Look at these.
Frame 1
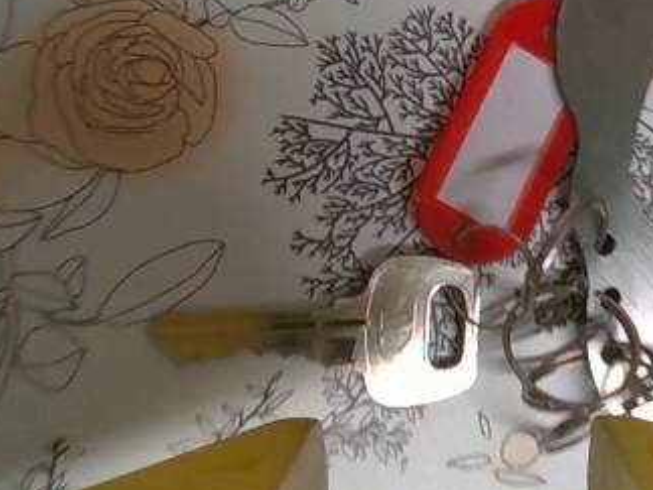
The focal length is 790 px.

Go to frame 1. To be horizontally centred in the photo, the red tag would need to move left.
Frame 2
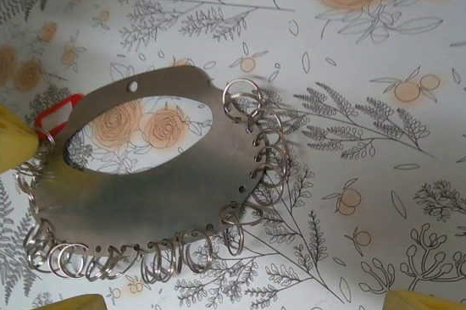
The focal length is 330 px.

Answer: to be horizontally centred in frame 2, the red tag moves right.
